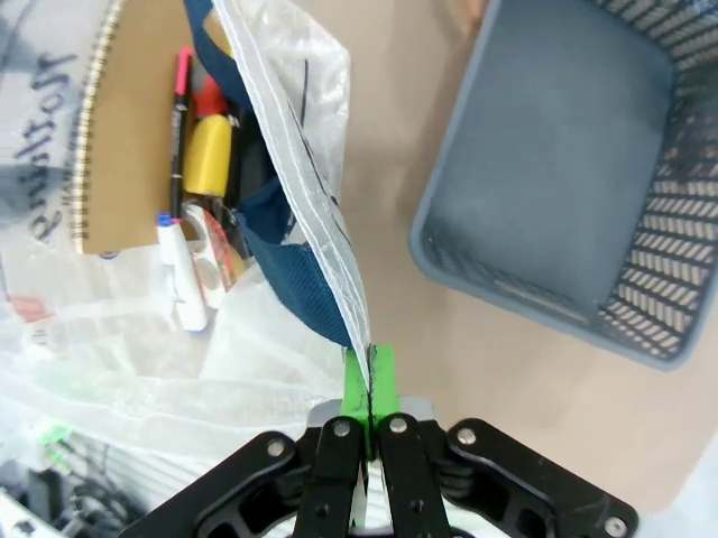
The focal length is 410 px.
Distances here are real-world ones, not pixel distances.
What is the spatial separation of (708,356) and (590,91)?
0.334 meters

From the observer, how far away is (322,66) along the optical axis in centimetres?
31.8

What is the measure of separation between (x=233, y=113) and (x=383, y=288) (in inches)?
7.38

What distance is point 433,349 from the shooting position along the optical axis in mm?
357

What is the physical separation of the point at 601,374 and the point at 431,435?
34.4 cm

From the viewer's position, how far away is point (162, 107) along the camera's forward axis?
9.62 inches

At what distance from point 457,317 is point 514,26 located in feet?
0.899

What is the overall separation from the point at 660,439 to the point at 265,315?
1.543 ft

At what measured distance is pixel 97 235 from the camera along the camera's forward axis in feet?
0.739

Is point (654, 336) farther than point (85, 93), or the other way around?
point (654, 336)

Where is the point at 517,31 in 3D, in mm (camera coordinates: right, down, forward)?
(143, -223, 303)

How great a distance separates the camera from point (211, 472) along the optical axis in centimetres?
8.4

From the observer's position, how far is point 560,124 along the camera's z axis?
31.7cm

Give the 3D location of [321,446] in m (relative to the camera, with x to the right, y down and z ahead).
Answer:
(-0.009, 0.041, 0.093)

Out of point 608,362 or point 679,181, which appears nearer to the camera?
point 679,181

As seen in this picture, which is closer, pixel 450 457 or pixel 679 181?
pixel 450 457

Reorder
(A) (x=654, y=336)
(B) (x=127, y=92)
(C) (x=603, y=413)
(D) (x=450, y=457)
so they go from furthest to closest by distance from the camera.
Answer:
1. (C) (x=603, y=413)
2. (A) (x=654, y=336)
3. (B) (x=127, y=92)
4. (D) (x=450, y=457)

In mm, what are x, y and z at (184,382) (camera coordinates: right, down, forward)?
(-164, 99, 349)

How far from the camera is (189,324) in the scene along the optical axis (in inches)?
12.22

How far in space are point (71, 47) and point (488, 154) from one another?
0.324m

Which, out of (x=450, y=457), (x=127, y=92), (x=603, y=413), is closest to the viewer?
(x=450, y=457)

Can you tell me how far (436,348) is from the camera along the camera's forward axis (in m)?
0.357

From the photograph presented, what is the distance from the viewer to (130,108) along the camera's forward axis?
0.220 metres
